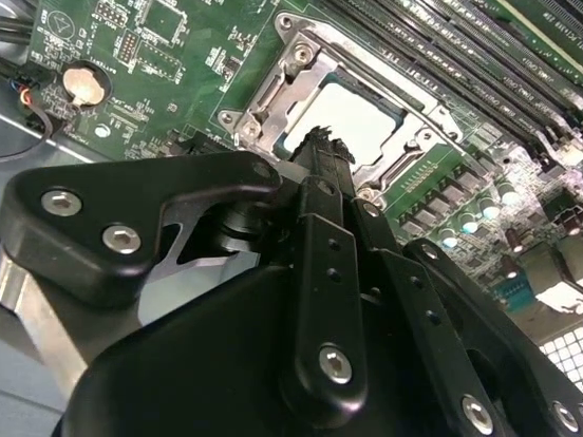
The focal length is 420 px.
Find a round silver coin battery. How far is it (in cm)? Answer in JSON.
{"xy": [86, 84], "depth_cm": 19.8}
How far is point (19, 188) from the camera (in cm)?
6.9
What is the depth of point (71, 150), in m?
0.23
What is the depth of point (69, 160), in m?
0.22
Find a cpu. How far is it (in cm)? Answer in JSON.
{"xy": [364, 116], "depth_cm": 19.0}
